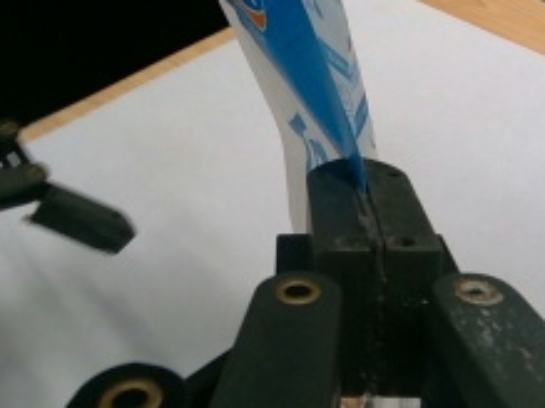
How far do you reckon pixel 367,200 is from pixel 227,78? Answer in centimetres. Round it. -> 33 centimetres.
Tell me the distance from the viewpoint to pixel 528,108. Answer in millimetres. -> 342 millimetres.
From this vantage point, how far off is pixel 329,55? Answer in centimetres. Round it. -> 10 centimetres.
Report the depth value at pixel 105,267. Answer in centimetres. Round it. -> 31 centimetres.
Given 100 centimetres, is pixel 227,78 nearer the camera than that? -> Yep.
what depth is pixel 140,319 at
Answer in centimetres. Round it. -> 28 centimetres.
